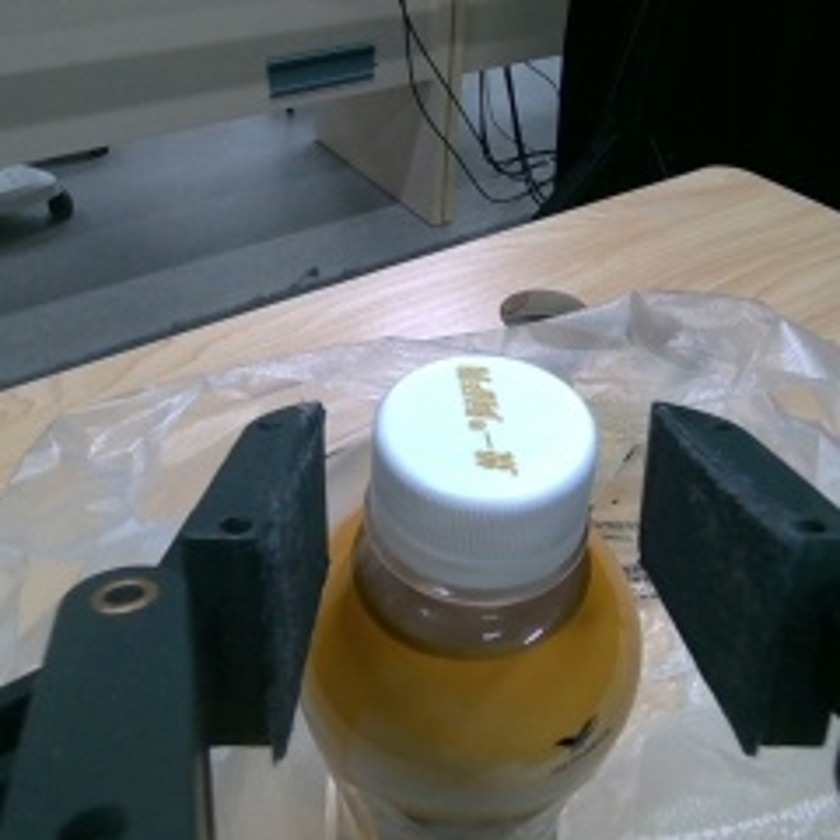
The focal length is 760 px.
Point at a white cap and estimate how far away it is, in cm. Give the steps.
Location: (484, 428)
Edges: (375, 462), (588, 483)
Span in the image = √((588 - 375)² + (483 - 462)²) = 214 px
Real span ≈ 2.6 cm
Depth = focal length · real span / span in the image = 760 · 2.6 / 214 = 9.2 cm
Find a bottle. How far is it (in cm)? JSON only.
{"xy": [470, 680], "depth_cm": 10.6}
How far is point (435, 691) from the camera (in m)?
0.11
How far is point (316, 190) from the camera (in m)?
1.84
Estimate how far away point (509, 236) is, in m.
0.47
